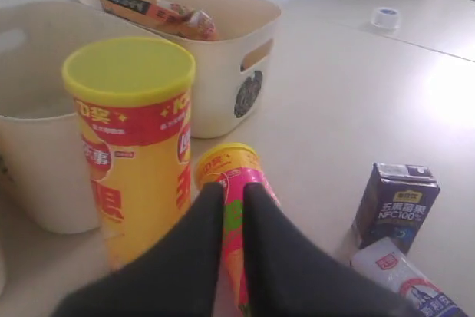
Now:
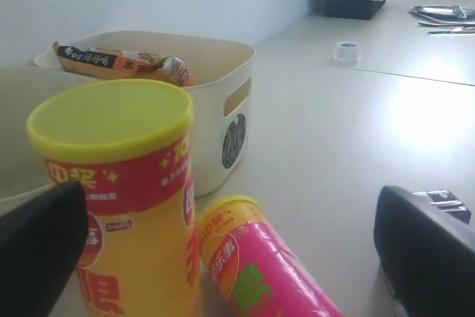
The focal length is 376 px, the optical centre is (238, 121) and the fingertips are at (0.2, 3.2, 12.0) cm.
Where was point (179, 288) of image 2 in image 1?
[168, 209]
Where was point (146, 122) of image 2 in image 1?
[154, 79]
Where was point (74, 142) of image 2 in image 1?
[96, 88]
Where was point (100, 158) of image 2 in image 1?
[114, 103]
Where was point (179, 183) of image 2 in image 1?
[176, 129]
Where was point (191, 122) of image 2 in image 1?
[192, 82]
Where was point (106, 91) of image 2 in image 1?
[129, 48]
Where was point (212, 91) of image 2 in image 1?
[230, 48]
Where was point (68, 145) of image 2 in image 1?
[91, 90]
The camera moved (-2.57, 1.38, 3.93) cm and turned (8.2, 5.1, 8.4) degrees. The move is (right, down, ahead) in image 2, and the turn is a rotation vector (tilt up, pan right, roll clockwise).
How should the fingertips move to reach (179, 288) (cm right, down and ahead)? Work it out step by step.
Match in image 1: (168, 209)
Lens distortion: small
Without the rotation = (168, 209) rotated by (-8.2, -5.1, -8.4) degrees = (147, 283)
Disparity in x = 147 - 179 = -32 px
Pixels from centre = 147 - 238 = -91 px
Depth = (focal length × move right - pixels from centre × move ahead) / disparity = (376 × (-2.57) - (-91) × 3.93) / (-32) = (-966.32 - (-357.63)) / (-32) = -608.69 / (-32) = 19.0 cm
Right of the camera = (x - centre x) × depth / focal length = (179 - 238) × 19.0 / 376 = -3.0 cm
Down from the camera = (y - centre y) × depth / focal length = (288 - 121) × 19.0 / 376 = 8.4 cm
Offset = (right, down, depth) - fingertips = (-3.0, 8.4, 19.0) - (0.2, 3.2, 12.0) = (-3.2, 5.2, 7.0) cm
Would closing now pinch that exact spot? no
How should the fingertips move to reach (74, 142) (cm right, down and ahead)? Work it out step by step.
Match in image 1: (96, 88)
Lens distortion: small
Without the rotation = (96, 88) rotated by (-8.2, -5.1, -8.4) degrees = (57, 166)
Disparity in y = 166 - 142 = 24 px
Pixels from centre = 166 - 121 = 45 px
Depth = (focal length × move down - pixels from centre × move ahead) / disparity = (376 × 1.38 - 45 × 3.93) / 24 = (518.88 - 176.85) / 24 = 342.03 / 24 = 14.3 cm
Right of the camera = (x - centre x) × depth / focal length = (74 - 238) × 14.3 / 376 = -6.2 cm
Down from the camera = (y - centre y) × depth / focal length = (142 - 121) × 14.3 / 376 = 0.8 cm
Offset = (right, down, depth) - fingertips = (-6.2, 0.8, 14.3) - (0.2, 3.2, 12.0) = (-6.4, -2.4, 2.3) cm
Would closing now pinch that exact spot? no
